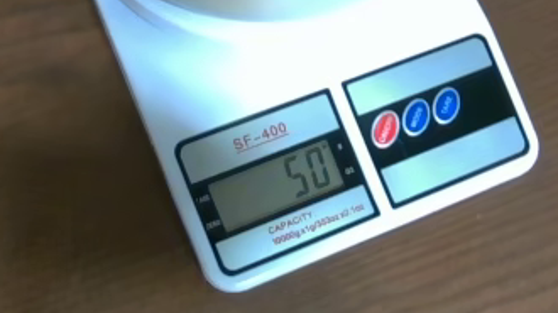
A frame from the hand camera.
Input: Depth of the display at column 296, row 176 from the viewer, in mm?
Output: 217 mm.
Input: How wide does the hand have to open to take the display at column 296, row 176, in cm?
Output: 2 cm.
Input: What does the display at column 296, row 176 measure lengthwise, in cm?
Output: 5 cm.
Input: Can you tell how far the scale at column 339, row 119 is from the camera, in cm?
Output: 22 cm.
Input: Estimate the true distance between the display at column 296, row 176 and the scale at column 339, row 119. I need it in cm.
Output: 3 cm.
